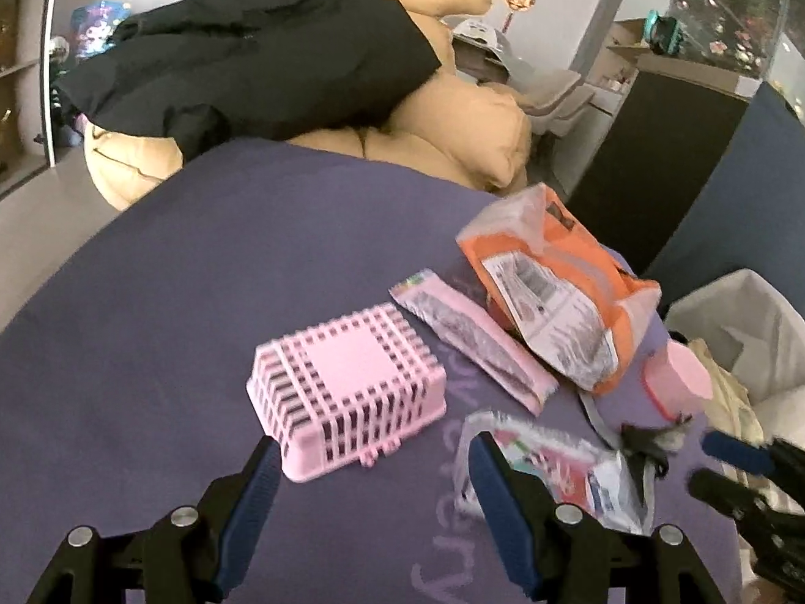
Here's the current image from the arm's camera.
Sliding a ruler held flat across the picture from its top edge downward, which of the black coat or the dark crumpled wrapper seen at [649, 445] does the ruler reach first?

the black coat

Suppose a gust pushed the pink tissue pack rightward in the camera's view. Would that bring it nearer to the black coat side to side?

no

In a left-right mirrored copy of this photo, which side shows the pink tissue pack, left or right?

left

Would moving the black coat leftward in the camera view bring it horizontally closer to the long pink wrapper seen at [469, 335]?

no

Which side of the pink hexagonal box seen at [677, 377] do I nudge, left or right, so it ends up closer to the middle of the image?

right

